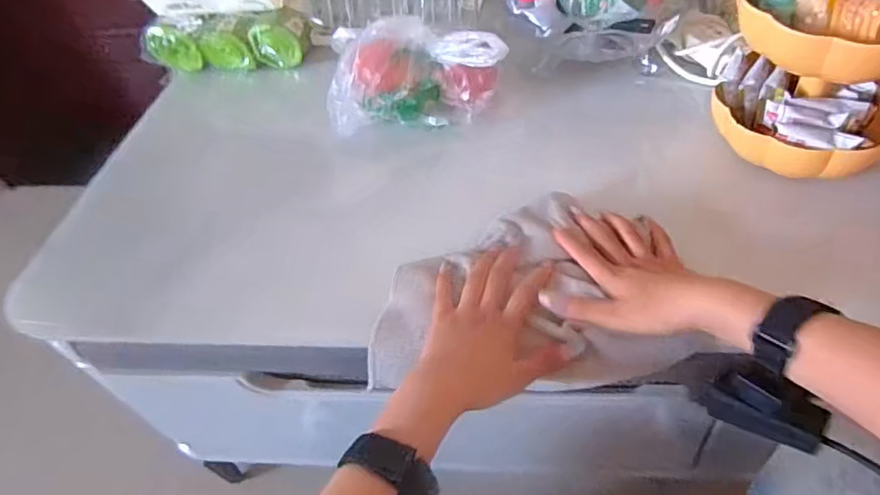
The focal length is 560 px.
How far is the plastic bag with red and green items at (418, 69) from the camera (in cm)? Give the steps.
Opposite edges: (332, 79), (500, 65)
True size ≈ 19.8 cm
Apparent size = sqrt((500 - 332)^2 + (79 - 65)^2) = 169 px
Depth = focal length * true size / apparent size = 560 * 19.8 / 169 = 65.6 cm
